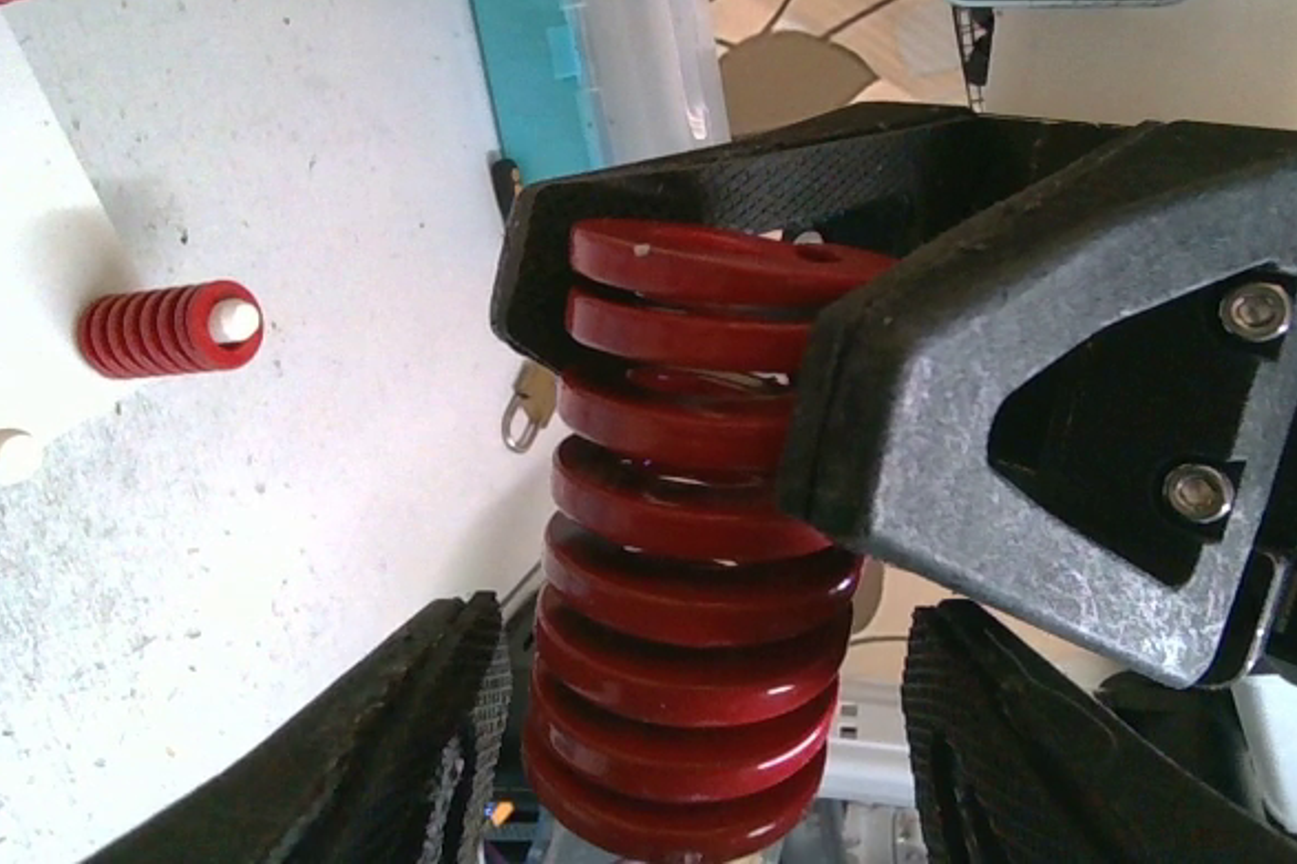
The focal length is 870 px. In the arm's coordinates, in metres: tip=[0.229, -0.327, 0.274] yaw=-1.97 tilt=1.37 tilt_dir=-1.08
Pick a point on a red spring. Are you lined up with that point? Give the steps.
Red spring: pixel (182, 328)
Going straight down, the gripper lands at: (716, 647)
Error right in the image ≈ 0.082 m, ignoring height (the point only appears left of the landing spot because of the viewpoint)
Error up in the image ≈ 0.109 m
Image right, in the arm's axes = (cos(yaw), sin(yaw)) = (cos(-1.97), sin(-1.97)) = (-0.389, -0.921)
Image up, in the arm's axes = (-sin(yaw), cos(yaw)) = (0.921, -0.389)
Move = error right * image right + error up * image up = 0.082 * (-0.389, -0.921) + 0.109 * (0.921, -0.389) = (0.068, -0.118) m
Goal = tip + move = (0.229, -0.327) + (0.068, -0.118) = (0.297, -0.445) m
Distance to move = sqrt(0.068^2 + (-0.118)^2) = 0.136 m
Lined up (within 0.02 m)? 0.136 >= 0.02, so no
